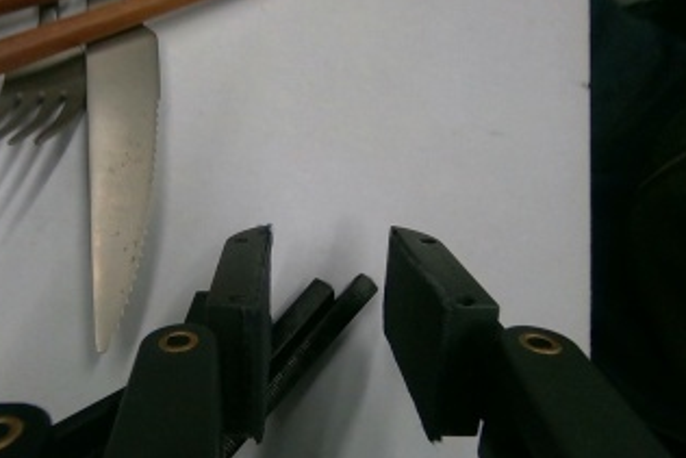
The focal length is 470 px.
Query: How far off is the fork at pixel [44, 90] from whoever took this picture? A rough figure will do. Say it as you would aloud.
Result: Thirteen centimetres
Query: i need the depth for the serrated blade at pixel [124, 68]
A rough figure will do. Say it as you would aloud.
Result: Fourteen centimetres
